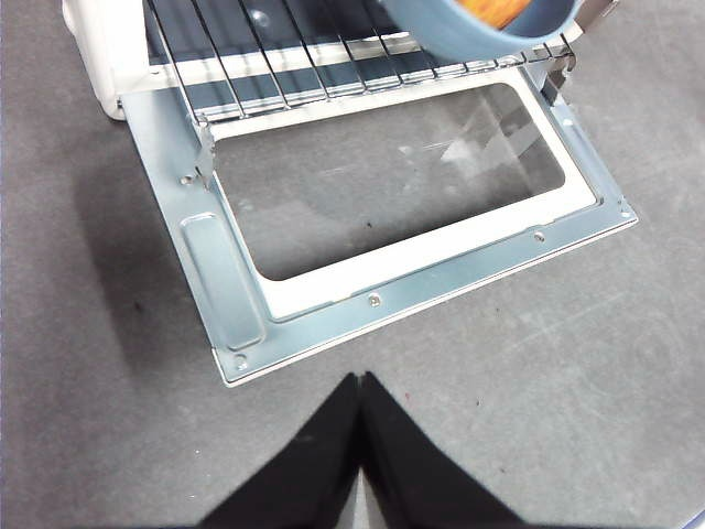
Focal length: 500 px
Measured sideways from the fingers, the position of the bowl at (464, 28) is 4.6 centimetres right.
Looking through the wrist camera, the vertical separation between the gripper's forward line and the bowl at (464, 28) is 9.2 centimetres up.
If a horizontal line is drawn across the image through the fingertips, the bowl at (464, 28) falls above it.
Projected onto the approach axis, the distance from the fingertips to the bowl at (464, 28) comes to 14.5 centimetres.
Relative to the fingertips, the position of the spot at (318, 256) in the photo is higher.
